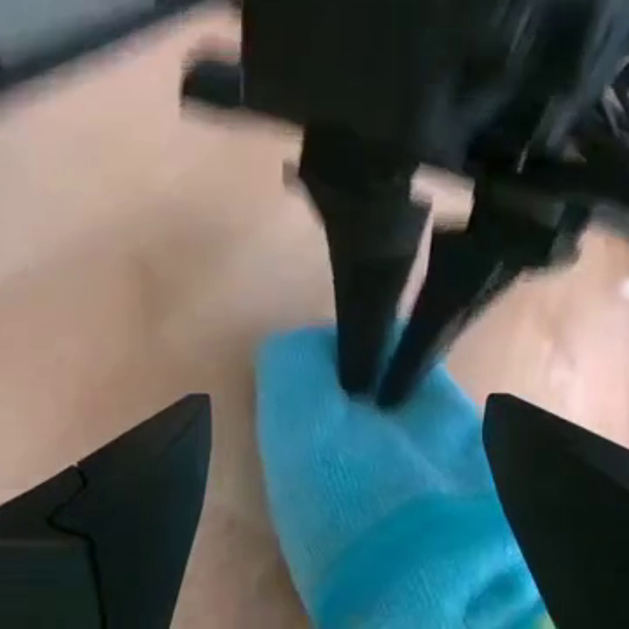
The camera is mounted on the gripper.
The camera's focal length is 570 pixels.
Query: What is the remaining forward travel for the fingers to reach the blue towel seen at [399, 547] in cm?
Result: 2.4
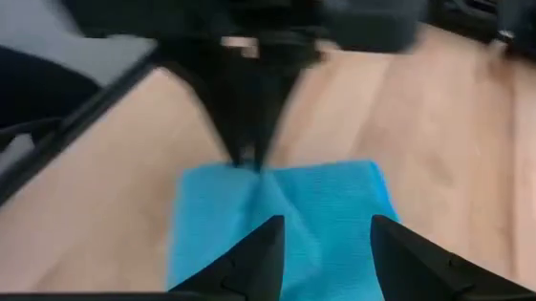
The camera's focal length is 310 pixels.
Query: What is the remaining forward travel for the fingers to reach the blue cloth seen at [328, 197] in cm?
Result: 9.5
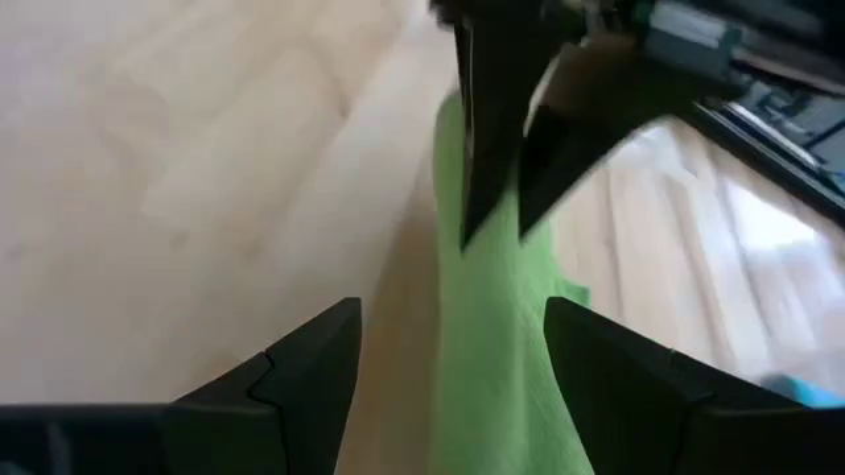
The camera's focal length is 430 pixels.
Query: What is the remaining forward travel for the fingers to reach the green towel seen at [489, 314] in cm?
Result: 1.5
